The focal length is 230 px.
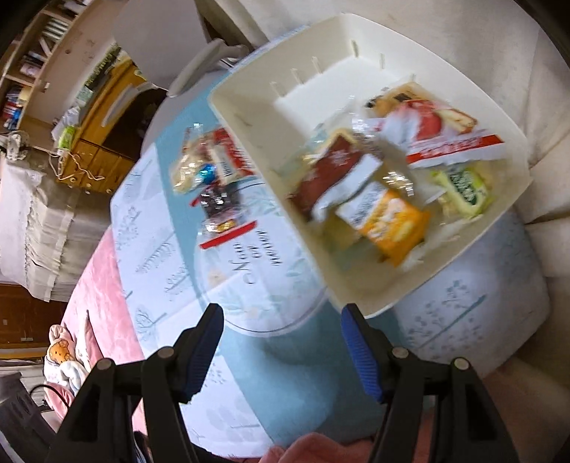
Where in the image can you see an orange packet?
(392,222)

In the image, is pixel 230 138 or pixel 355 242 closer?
pixel 355 242

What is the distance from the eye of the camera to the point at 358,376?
0.209m

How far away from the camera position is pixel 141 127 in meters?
1.269

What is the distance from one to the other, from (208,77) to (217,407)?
3.302 feet

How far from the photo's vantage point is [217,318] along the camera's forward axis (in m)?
0.097

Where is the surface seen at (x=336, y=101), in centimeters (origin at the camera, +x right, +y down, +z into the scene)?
(7.1, -18.3, 27.5)

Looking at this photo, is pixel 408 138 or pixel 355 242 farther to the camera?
pixel 355 242

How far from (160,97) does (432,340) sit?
1832 millimetres

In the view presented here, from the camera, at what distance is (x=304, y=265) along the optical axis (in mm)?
256

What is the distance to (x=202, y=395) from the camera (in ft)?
0.921

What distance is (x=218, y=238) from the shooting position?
12.07 inches

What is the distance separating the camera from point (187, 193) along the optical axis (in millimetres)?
351

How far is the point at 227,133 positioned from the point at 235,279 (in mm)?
195

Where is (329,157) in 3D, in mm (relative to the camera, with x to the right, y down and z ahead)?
(38, -65, 189)

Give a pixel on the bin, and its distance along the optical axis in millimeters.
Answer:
(251, 115), 308 millimeters

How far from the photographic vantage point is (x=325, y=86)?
0.931 ft

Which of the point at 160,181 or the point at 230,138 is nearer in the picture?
the point at 230,138

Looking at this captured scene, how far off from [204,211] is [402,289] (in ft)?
0.853
